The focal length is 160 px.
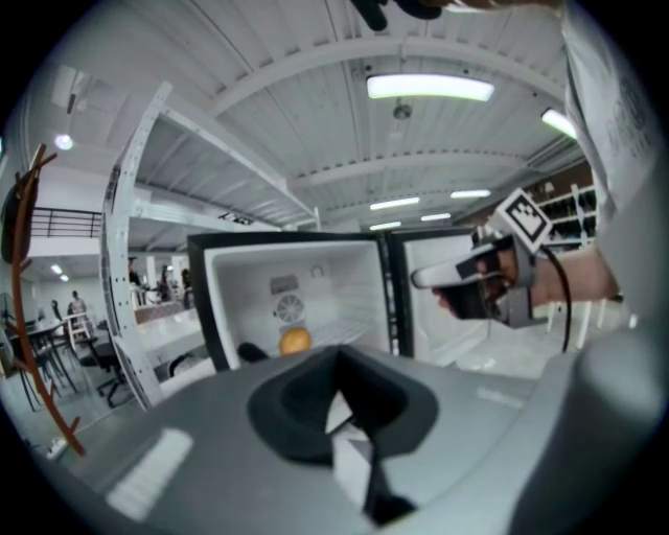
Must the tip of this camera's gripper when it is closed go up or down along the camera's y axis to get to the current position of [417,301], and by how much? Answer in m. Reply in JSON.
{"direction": "down", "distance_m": 0.038}

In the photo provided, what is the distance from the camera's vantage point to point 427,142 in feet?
6.150

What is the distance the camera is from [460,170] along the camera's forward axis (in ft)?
8.696

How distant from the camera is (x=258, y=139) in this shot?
152.4cm

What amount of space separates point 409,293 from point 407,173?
3461 millimetres

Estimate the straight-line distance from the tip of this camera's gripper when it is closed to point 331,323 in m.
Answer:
0.429

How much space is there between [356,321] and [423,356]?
22.3 centimetres

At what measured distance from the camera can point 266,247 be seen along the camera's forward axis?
23.0 cm

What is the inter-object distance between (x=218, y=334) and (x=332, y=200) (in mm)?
4078

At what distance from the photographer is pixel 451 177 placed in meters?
2.958

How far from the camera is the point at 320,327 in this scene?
487 millimetres

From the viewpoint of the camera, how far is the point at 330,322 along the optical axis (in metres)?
0.523

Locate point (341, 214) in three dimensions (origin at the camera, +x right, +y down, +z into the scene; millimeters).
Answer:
(162, -1623, 4731)

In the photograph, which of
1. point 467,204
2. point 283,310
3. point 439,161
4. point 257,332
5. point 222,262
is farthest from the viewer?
point 467,204

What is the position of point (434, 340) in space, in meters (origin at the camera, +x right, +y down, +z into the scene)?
(0.285, 0.212, 0.391)

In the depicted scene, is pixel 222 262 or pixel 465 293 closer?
pixel 465 293

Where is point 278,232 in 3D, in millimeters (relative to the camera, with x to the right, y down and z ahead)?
(-93, -56, 244)

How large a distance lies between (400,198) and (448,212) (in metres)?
2.910

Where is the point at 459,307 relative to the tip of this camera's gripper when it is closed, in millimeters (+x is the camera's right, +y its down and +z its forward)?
(161, 2, 71)

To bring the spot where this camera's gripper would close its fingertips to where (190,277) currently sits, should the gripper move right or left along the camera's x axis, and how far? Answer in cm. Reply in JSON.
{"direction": "left", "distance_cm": 19.4}

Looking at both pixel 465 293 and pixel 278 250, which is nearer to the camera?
pixel 465 293

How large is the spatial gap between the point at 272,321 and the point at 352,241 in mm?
309

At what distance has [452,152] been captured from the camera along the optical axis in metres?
2.044

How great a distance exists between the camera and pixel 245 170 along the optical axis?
30.70 inches

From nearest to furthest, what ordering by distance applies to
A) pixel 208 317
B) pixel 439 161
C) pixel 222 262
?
pixel 208 317 < pixel 222 262 < pixel 439 161

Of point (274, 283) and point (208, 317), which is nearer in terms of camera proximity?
point (208, 317)

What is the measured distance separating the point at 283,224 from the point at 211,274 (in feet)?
6.614
